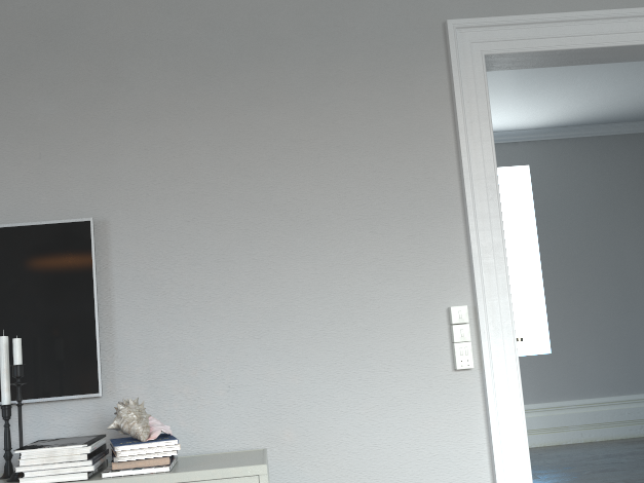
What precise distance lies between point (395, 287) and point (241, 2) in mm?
1173

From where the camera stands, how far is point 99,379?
309 cm

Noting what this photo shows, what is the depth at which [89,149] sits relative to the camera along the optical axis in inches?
126

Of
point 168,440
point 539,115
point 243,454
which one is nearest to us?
point 168,440

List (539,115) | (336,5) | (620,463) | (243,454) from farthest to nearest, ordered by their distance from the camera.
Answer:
(539,115), (620,463), (336,5), (243,454)

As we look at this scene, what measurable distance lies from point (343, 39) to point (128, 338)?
1312 mm

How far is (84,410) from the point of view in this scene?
3.11 meters

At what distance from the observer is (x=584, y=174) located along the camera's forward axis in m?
8.12

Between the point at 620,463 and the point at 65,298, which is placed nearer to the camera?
the point at 65,298

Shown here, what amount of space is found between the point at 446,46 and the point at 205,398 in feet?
5.01

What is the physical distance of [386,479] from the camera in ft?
10.3

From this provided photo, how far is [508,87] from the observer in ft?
21.4

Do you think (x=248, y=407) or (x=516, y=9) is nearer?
(x=248, y=407)

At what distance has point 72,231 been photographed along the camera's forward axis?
123 inches

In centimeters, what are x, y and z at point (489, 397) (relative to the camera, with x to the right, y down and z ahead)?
(58, 53, 316)

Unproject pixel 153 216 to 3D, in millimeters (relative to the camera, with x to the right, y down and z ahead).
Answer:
(-591, -89, 3195)

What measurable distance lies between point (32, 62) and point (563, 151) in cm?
586

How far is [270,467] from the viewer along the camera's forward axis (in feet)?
10.3

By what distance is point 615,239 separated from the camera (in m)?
8.08

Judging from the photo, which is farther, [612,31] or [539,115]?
[539,115]

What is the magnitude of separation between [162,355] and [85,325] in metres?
0.28

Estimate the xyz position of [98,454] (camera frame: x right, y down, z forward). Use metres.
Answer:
(-0.67, 0.64, 2.75)

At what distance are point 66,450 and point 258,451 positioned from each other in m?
0.62
